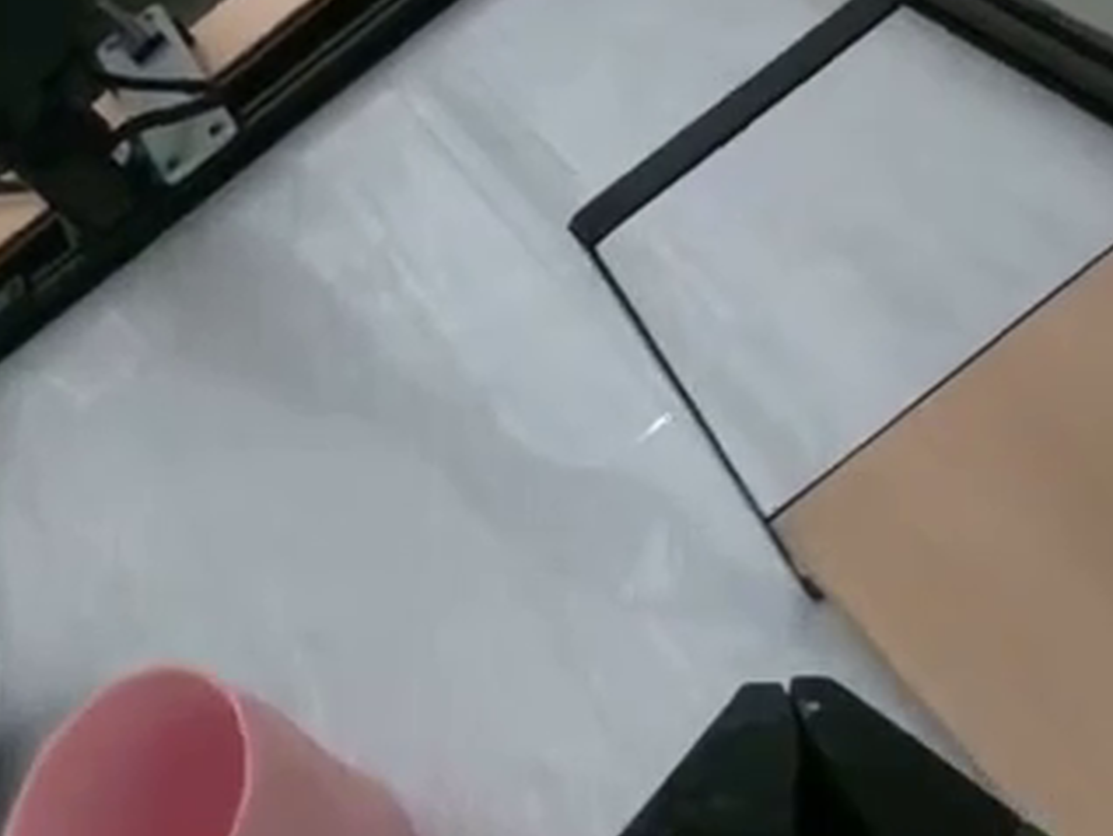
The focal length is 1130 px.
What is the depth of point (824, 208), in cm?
46.4
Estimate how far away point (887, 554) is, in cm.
32.6
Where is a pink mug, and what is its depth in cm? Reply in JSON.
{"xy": [194, 823], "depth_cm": 38.6}
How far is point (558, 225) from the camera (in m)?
0.520
